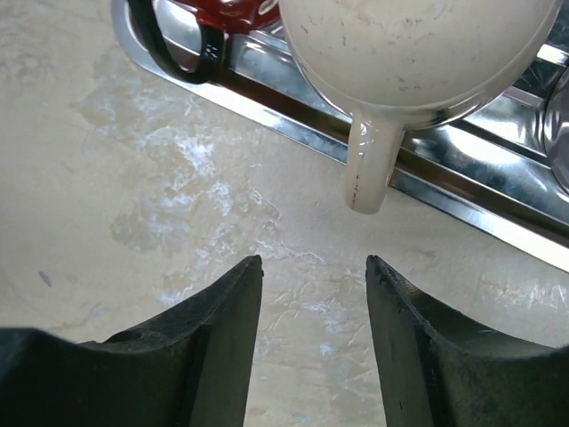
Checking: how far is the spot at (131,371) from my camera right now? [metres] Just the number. 0.050
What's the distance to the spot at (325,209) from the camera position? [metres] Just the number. 0.220
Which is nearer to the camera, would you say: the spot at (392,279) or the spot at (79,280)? spot at (392,279)
